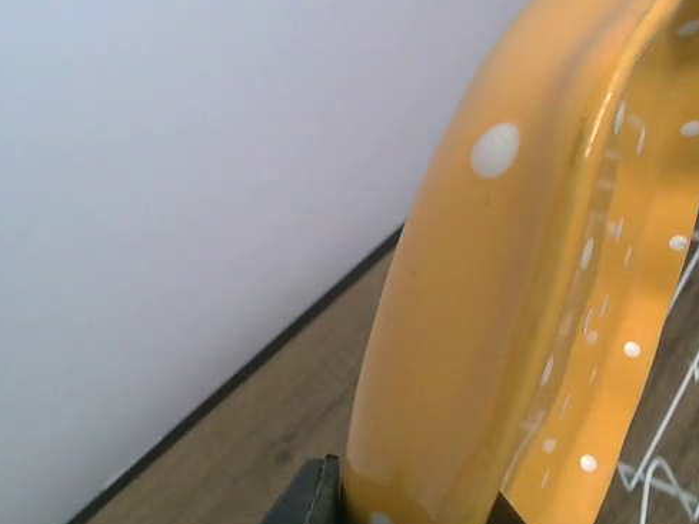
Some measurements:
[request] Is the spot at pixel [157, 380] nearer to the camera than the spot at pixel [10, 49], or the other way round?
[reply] the spot at pixel [10, 49]
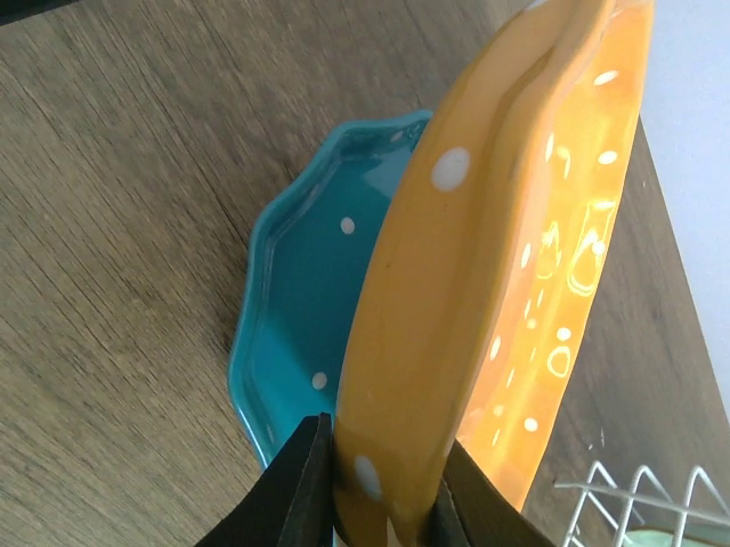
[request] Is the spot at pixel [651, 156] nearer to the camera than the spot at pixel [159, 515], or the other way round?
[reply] the spot at pixel [159, 515]
